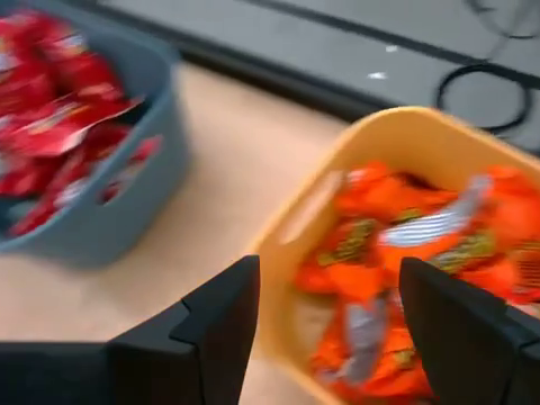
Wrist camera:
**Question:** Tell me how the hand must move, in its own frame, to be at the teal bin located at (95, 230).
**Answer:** left by 12.1 cm, then down by 2.6 cm, then forward by 8.2 cm

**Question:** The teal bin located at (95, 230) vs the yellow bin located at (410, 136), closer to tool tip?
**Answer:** the yellow bin

